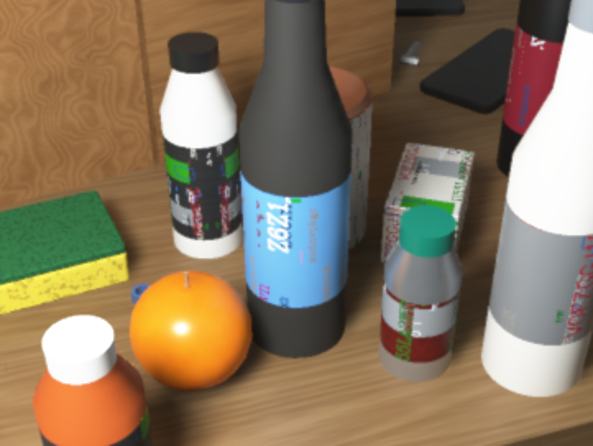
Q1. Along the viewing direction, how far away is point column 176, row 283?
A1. 52.5 cm.

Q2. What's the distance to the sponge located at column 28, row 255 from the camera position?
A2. 60.1 cm.

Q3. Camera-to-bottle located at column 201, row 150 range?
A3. 59.6 cm.

